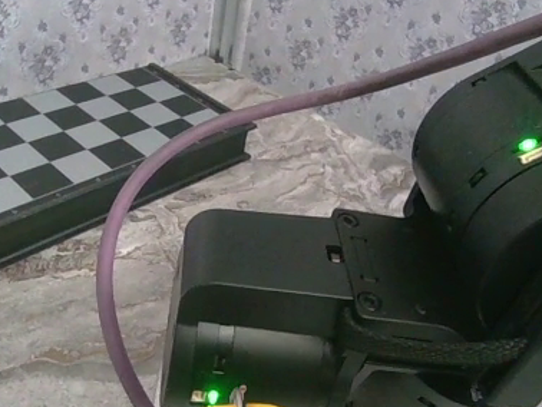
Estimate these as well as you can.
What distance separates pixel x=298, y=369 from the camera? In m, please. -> roughly 0.175 m
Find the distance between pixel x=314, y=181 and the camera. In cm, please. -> roughly 62.9 cm
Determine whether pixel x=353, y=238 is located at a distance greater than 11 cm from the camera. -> yes
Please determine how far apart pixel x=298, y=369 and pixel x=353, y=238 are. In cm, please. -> roughly 4.6 cm
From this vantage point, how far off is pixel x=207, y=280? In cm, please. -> roughly 15.8 cm
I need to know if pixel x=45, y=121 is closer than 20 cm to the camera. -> no
